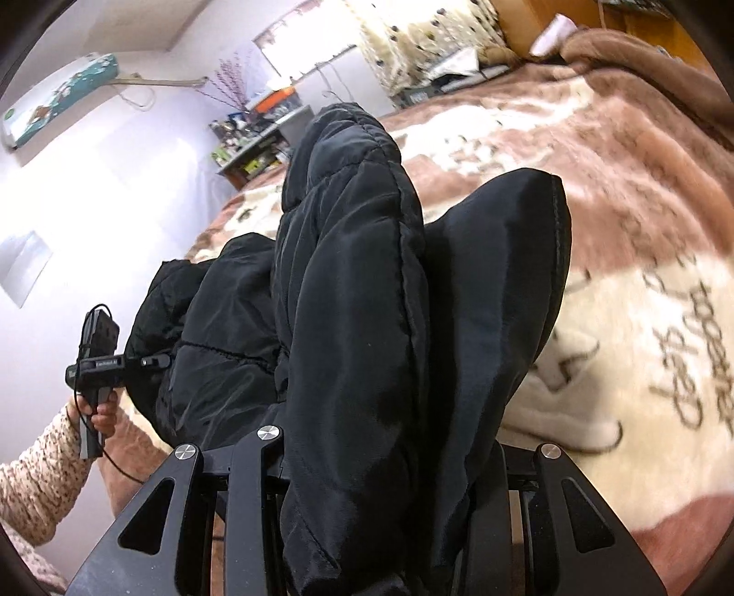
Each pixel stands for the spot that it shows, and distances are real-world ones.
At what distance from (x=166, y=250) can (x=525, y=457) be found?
6.483 feet

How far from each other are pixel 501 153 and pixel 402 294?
0.45 meters

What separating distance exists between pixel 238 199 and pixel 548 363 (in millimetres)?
1265

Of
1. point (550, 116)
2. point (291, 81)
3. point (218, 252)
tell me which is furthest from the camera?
point (291, 81)

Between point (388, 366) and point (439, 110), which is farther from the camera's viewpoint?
point (439, 110)

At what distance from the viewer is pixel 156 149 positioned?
4.293 ft

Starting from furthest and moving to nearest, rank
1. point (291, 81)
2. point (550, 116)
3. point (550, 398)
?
1. point (291, 81)
2. point (550, 116)
3. point (550, 398)

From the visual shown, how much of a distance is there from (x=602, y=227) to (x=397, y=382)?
11.52 inches

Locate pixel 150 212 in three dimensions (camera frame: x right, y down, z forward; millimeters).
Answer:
(-1372, -613, 1347)

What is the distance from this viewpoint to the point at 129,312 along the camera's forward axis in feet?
4.01

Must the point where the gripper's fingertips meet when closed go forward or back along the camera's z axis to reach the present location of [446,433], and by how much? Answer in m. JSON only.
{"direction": "back", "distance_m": 0.063}

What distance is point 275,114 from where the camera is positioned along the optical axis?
1.58 metres

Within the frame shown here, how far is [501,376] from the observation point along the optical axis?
0.07 metres

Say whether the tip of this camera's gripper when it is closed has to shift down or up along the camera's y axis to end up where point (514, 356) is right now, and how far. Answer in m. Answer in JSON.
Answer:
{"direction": "up", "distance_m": 0.023}

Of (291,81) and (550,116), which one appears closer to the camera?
(550,116)

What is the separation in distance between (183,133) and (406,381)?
2353 mm

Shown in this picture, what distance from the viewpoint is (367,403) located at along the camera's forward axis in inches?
2.58

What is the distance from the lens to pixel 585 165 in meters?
0.26

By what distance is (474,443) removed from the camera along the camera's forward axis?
0.202ft

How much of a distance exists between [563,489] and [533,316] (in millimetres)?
52

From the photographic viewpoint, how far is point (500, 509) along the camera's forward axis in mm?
49

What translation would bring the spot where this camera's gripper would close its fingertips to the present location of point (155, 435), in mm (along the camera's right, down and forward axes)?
(-418, 217, 274)

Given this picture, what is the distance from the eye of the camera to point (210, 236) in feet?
3.09

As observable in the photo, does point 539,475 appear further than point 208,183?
No

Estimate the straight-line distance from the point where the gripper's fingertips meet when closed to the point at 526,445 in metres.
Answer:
0.10

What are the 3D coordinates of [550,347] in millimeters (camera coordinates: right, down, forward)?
(128, 27, 164)

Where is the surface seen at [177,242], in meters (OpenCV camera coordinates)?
(-1.248, -0.432, 1.544)
